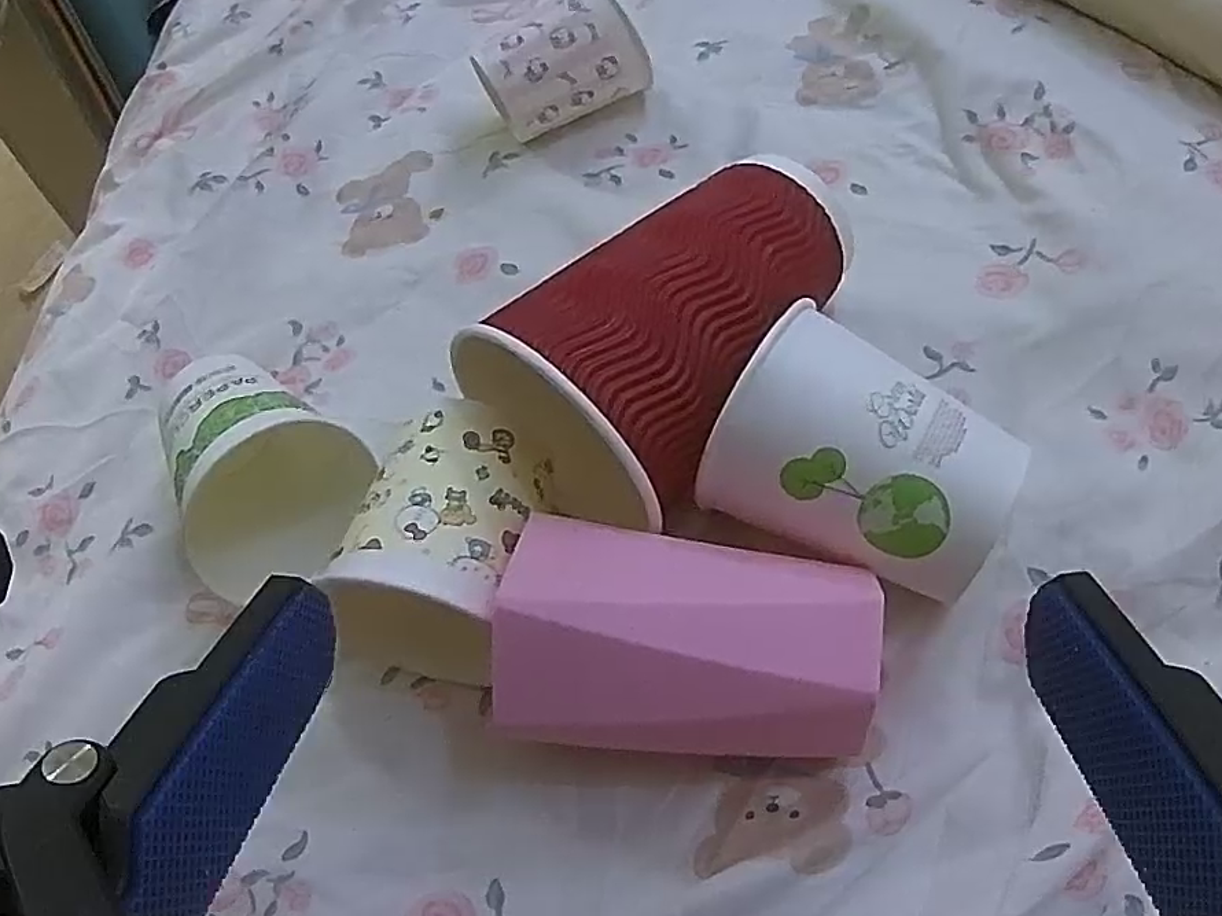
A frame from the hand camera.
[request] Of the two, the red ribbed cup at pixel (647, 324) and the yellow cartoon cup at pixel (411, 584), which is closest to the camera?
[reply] the yellow cartoon cup
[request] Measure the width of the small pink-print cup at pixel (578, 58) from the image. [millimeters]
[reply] 75 mm
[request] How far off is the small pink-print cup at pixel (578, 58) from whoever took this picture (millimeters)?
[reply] 378 mm
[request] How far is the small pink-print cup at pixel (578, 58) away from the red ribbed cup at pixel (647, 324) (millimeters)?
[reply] 194 mm
